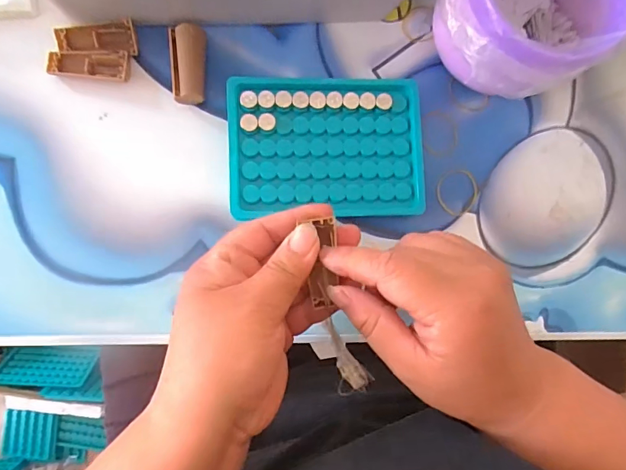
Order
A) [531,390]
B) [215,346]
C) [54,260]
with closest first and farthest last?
[215,346], [531,390], [54,260]

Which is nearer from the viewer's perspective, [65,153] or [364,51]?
[65,153]

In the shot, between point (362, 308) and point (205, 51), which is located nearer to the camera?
point (362, 308)

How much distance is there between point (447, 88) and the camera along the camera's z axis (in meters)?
0.33

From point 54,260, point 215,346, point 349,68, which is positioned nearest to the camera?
point 215,346

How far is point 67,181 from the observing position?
294 millimetres

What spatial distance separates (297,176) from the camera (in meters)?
0.30

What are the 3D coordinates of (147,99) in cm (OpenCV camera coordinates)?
(-11.3, -9.3, 30.4)

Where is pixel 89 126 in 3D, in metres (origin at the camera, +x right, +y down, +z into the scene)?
(-0.150, -0.072, 0.296)

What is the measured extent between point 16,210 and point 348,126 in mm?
225

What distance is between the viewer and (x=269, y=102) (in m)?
0.29

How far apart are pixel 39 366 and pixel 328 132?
2.103 feet

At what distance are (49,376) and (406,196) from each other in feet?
2.12

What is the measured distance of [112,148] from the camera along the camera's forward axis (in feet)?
0.98

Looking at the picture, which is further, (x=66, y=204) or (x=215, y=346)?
(x=66, y=204)

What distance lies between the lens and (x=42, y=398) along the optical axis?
64.4cm

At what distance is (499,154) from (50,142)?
1.047 feet

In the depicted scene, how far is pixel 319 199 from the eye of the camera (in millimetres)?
299

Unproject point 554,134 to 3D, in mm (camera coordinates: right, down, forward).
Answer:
(188, -78, 346)

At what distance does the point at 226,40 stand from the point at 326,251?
180 millimetres

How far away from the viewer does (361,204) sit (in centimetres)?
30.3

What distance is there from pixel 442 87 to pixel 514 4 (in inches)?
2.71

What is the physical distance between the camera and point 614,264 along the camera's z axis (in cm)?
34.5
